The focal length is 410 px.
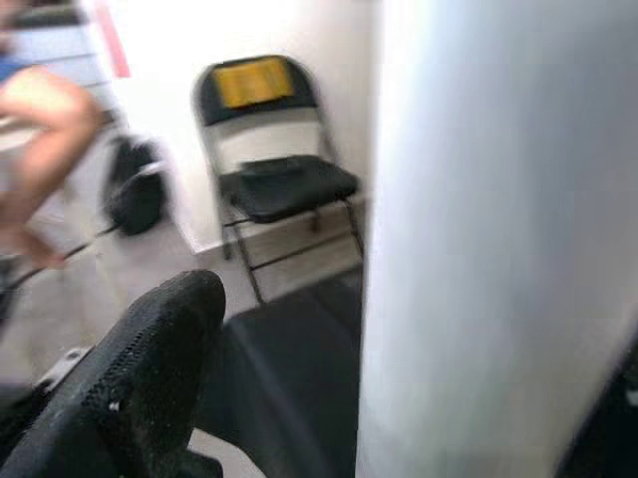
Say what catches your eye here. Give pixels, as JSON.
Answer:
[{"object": "black folding chair", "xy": [270, 149]}]

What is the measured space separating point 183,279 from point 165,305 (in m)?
0.025

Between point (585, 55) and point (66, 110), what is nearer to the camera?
point (585, 55)

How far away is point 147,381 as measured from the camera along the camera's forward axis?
0.063 meters

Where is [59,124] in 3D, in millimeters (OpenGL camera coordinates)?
(-572, 246, -885)

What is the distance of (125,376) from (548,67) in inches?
3.79

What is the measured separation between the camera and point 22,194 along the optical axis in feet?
2.968

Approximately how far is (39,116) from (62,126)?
45 mm

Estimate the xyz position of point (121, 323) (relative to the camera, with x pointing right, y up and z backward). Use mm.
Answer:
(-37, -16, -76)

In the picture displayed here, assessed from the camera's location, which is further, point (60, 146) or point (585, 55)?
point (60, 146)

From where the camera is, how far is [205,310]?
8.7 cm

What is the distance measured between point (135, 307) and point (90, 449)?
30 mm

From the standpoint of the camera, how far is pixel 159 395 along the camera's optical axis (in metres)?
0.067

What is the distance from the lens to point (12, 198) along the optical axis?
0.902 metres

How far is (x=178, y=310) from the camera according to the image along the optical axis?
7.6 centimetres

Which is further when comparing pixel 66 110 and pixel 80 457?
pixel 66 110

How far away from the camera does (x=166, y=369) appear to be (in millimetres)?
69

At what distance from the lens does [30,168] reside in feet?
2.926
